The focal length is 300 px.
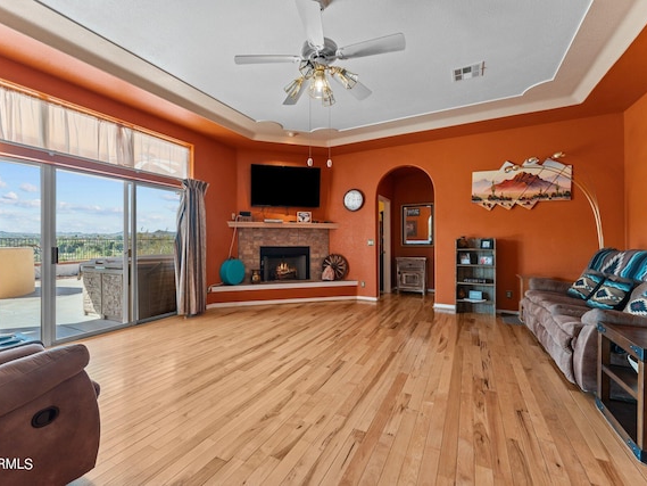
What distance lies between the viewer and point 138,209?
425cm

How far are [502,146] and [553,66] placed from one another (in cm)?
166

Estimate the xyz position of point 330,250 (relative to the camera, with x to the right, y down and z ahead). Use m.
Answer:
(0.13, 0.17, 6.44)

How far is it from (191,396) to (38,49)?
3.48m

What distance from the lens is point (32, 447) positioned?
3.99ft

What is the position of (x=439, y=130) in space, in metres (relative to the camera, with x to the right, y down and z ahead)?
(1.89, -1.84, 4.91)

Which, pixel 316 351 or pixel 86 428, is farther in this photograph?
pixel 316 351

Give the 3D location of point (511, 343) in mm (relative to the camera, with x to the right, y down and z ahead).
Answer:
(2222, 1190, 3597)

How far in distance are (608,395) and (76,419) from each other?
3.35 metres

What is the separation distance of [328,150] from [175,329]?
431 centimetres

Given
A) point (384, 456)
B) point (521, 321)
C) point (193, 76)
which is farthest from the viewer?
point (521, 321)

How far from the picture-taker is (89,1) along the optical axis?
237 centimetres

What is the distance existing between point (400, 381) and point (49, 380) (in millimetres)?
2388

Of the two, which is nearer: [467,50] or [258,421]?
[258,421]

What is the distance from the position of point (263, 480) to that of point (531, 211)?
5.17 meters

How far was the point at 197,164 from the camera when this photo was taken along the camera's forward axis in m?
5.03

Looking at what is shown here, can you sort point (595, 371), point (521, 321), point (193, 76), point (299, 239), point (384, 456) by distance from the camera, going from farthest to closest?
point (299, 239) > point (521, 321) > point (193, 76) > point (595, 371) > point (384, 456)

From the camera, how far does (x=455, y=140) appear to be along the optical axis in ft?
17.3

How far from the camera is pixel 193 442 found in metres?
1.80

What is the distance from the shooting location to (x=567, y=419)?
2.10 meters

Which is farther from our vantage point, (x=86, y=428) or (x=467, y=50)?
(x=467, y=50)

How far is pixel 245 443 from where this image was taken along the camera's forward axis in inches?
70.8

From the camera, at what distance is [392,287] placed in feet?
24.4
